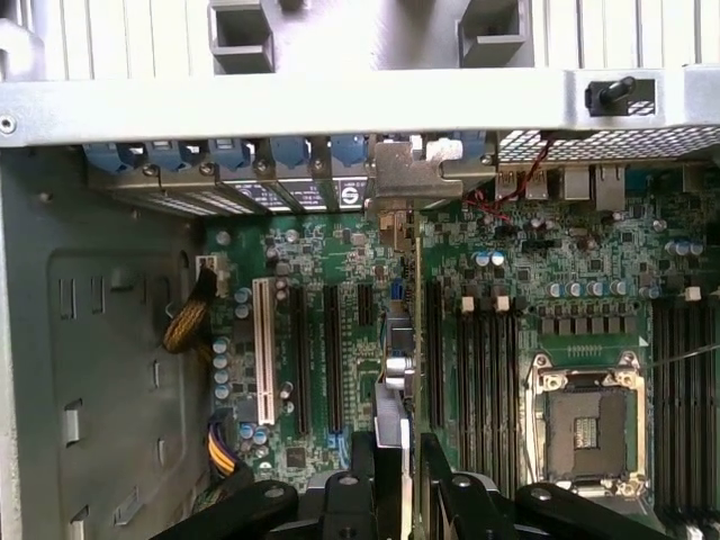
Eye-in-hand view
Point (495, 84) has a depth from the camera of twelve centimetres.
The 3D distance between point (168, 245) and point (559, 251) comes to twenty-three centimetres.
Of point (168, 245) and point (493, 251), the one with the larger depth is point (493, 251).
The distance from the camera to point (235, 88) is twelve centimetres.
From where the picture was taken, point (79, 26) is about twenty-nine centimetres away.
The range from the camera to point (71, 455) is fifteen centimetres.
The real-world distance between point (235, 88) and point (71, 455) is approximately thirteen centimetres.
The distance from the camera to point (559, 251) is twenty-seven centimetres.
